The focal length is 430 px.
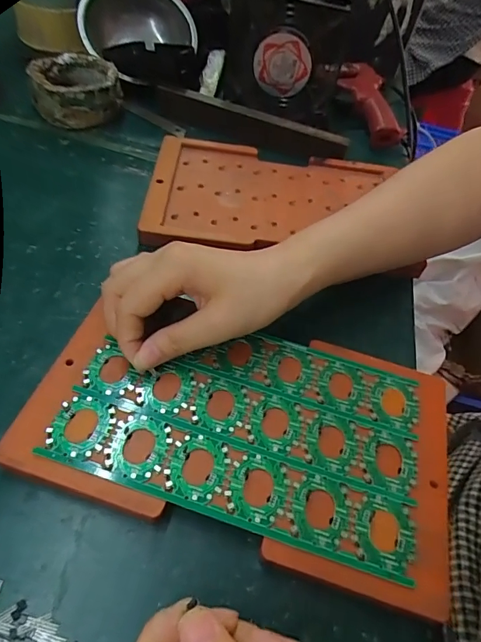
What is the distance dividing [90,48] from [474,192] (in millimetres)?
406

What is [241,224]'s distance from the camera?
1.189 feet

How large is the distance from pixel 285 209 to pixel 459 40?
3.801 ft

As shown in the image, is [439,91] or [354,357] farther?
[439,91]

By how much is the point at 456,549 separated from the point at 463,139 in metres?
0.286

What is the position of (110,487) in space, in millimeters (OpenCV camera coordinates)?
(-67, 86, 219)

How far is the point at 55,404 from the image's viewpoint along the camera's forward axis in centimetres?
24.2

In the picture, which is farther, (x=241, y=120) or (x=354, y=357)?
(x=241, y=120)

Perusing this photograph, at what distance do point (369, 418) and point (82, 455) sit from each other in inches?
6.59

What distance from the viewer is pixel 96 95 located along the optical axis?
411mm

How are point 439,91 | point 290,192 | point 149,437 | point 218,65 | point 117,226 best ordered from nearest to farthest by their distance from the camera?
point 149,437 < point 117,226 < point 290,192 < point 218,65 < point 439,91

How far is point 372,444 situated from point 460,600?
0.349ft

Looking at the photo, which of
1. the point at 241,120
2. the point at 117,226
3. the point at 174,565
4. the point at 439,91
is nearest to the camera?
the point at 174,565

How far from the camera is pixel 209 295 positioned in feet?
0.808

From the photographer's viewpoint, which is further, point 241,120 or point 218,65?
point 218,65

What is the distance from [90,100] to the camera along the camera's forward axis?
413mm

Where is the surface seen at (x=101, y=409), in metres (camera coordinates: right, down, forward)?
(-0.080, 0.051, 0.244)

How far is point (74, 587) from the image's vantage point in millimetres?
204

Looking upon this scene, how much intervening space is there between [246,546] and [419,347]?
0.666 m

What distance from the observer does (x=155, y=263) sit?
0.809 ft

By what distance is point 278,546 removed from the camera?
0.212m

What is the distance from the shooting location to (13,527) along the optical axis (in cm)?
21.5

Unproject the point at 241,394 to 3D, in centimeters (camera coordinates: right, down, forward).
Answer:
(0.1, 4.5, 26.1)
